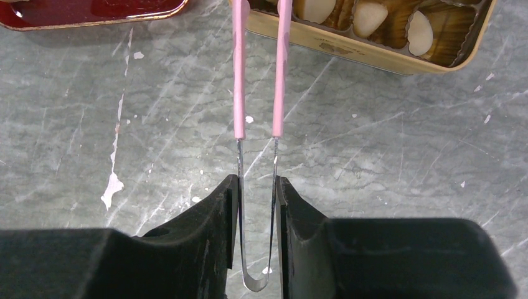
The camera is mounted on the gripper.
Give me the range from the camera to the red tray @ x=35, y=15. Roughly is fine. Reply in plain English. The camera is 226 mm from the red tray.
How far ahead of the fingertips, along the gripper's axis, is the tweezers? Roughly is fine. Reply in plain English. About 46 mm, forward only.
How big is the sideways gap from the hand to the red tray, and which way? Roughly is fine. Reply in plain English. 192 mm to the left.
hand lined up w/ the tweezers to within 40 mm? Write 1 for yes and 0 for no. 0
